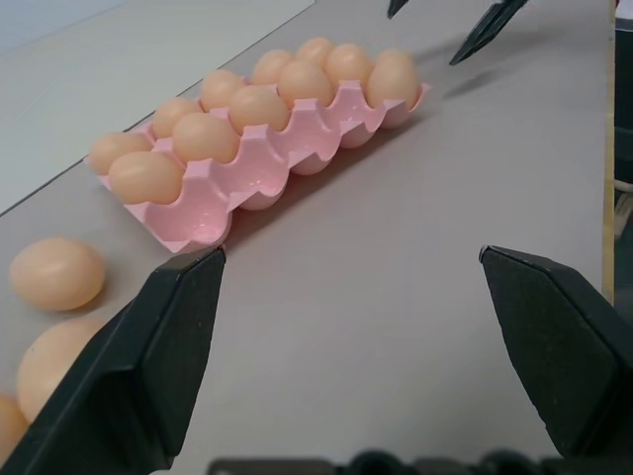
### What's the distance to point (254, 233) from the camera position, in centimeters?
24.0cm

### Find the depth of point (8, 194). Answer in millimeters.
293mm

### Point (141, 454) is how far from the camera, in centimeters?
6.4cm

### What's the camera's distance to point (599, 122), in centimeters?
27.5cm

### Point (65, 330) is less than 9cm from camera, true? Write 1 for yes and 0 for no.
0

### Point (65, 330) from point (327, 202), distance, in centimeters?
15.7cm

